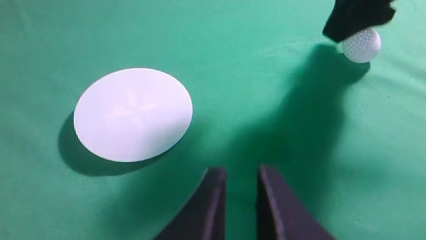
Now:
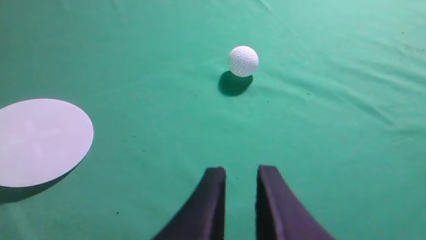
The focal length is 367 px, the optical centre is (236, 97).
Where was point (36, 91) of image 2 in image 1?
[138, 59]
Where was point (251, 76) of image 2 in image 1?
[368, 63]
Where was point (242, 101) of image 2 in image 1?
[356, 93]
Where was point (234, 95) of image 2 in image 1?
[346, 84]
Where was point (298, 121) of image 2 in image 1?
[425, 126]
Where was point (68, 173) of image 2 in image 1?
[165, 152]
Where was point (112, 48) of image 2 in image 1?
[214, 17]
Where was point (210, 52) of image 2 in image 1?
[320, 30]
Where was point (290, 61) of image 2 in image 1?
[419, 48]
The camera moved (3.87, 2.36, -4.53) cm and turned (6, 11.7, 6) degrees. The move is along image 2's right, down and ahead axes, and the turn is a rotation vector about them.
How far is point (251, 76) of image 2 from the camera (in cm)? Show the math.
Match in image 1: (368, 63)
Lens distortion: small
With the camera's turn undone = (368, 63) rotated by (-6, -11.7, -6) degrees = (286, 93)
Parallax in x = 286 - 251 = 35 px
Pixels from centre = 286 - 236 = 50 px
Depth = (focal length * move right - pixels from centre * move ahead) / parallax = (367 * 3.87 - 50 * (-4.53)) / 35 = (1420.29 - (-226.5)) / 35 = 1646.79 / 35 = 47.1 cm
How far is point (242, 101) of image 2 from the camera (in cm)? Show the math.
Match in image 1: (356, 93)
Lens distortion: small
With the camera's turn undone = (356, 93) rotated by (-6, -11.7, -6) degrees = (278, 123)
Parallax in x = 278 - 242 = 36 px
Pixels from centre = 278 - 236 = 42 px
Depth = (focal length * move right - pixels from centre * move ahead) / parallax = (367 * 3.87 - 42 * (-4.53)) / 36 = (1420.29 - (-190.26)) / 36 = 1610.55 / 36 = 44.7 cm
